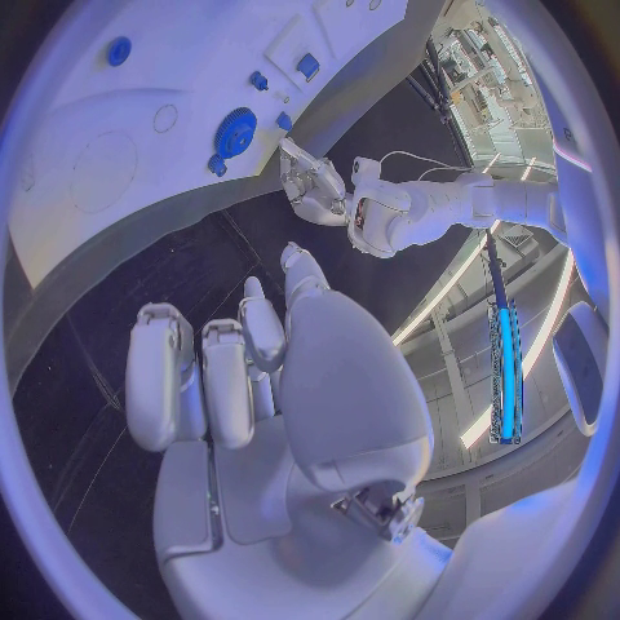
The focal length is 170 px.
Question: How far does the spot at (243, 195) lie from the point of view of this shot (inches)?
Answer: 14.0 inches

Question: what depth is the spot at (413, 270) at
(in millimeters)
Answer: 945 millimeters

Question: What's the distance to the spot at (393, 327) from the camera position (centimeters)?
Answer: 121.0 centimeters

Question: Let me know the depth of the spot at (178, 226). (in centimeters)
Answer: 22.4 centimeters

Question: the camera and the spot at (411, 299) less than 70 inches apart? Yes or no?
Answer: Yes

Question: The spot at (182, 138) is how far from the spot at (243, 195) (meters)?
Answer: 0.248 meters

